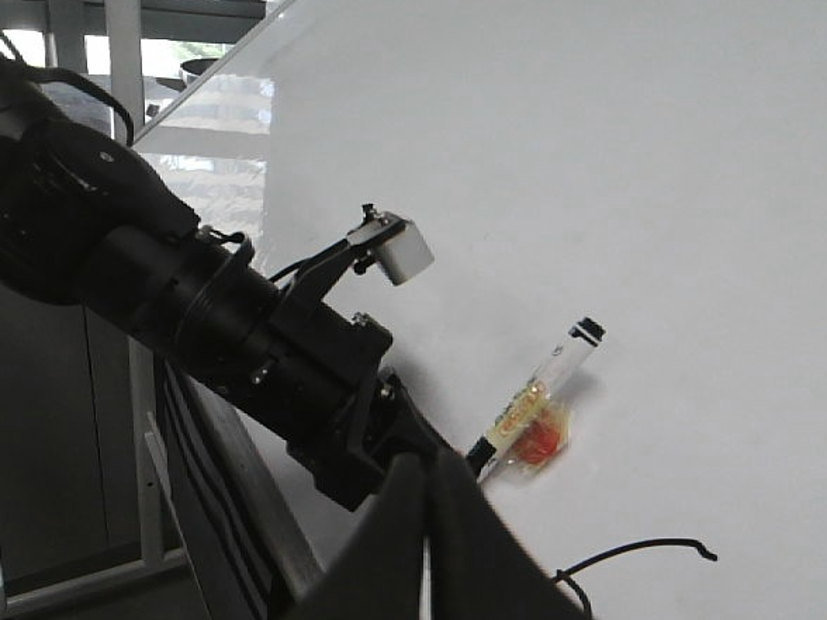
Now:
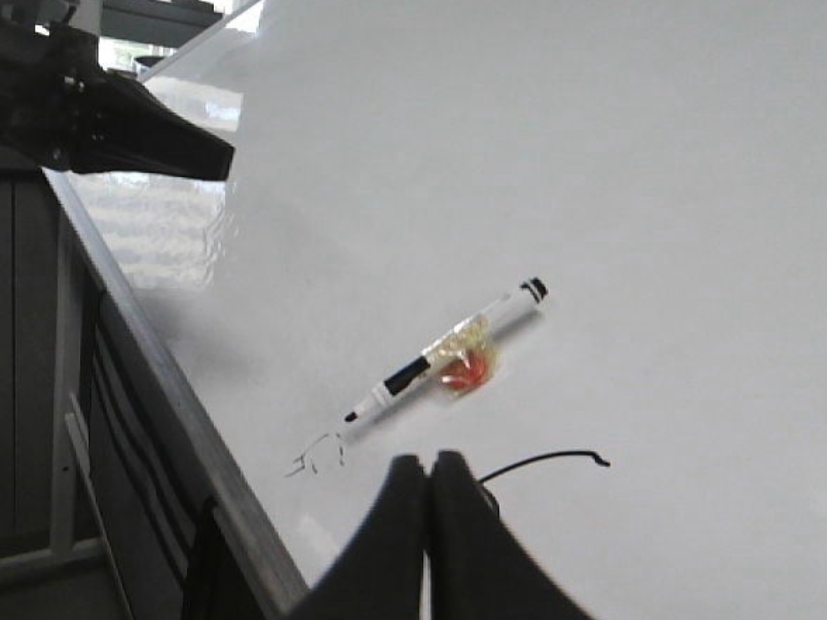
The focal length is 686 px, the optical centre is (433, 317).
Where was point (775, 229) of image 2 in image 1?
out of view
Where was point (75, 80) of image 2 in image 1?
moved
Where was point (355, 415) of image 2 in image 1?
hidden
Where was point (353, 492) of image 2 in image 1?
hidden
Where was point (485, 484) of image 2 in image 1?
[573, 576]
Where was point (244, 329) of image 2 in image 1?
hidden
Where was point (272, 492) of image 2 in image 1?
hidden
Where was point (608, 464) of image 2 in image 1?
[715, 557]
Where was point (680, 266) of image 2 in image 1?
[786, 310]
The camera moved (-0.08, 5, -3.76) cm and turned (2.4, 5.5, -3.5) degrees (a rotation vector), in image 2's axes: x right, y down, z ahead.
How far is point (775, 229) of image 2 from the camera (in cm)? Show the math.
Same point in image 1: out of view, so can't triangulate
Estimated depth: about 38.0 cm
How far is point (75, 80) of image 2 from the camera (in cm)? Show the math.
Same point in image 1: it moved, so can't triangulate
Estimated depth: about 32.8 cm
